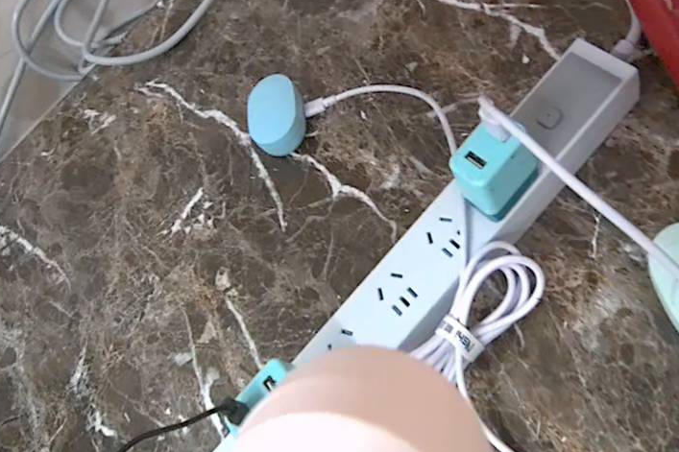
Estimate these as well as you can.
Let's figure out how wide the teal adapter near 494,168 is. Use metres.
Around 0.042 meters, I'd say.
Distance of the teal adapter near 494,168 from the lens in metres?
0.330 meters from the camera.
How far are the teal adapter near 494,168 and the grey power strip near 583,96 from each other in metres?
It comes to 0.088 meters.
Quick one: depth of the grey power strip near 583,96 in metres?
About 0.378 meters.
